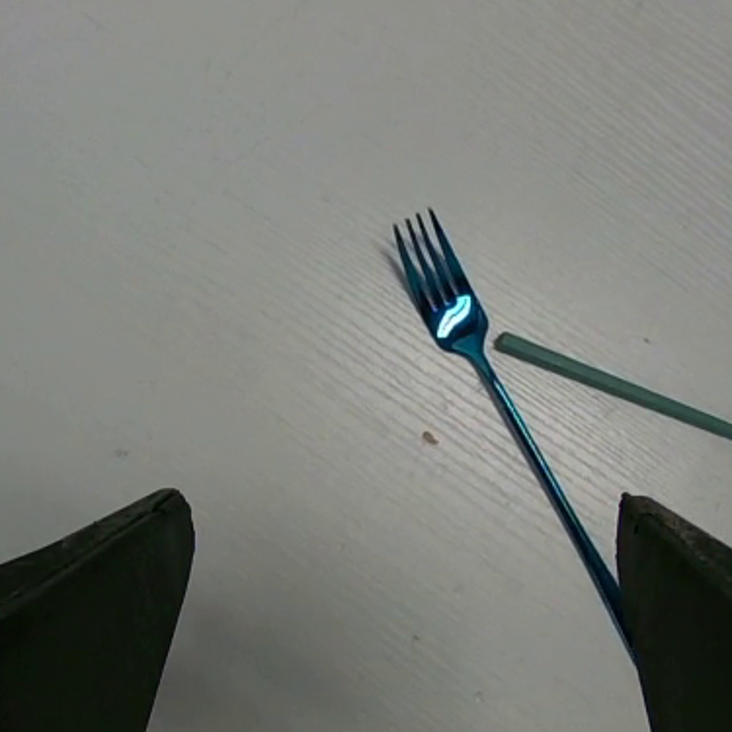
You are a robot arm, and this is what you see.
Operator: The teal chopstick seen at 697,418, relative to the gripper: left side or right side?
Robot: right
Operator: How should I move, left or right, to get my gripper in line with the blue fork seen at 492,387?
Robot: right
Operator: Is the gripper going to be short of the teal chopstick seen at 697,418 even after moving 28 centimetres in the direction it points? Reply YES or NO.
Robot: NO
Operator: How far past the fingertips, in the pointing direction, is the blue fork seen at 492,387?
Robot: ~129 millimetres
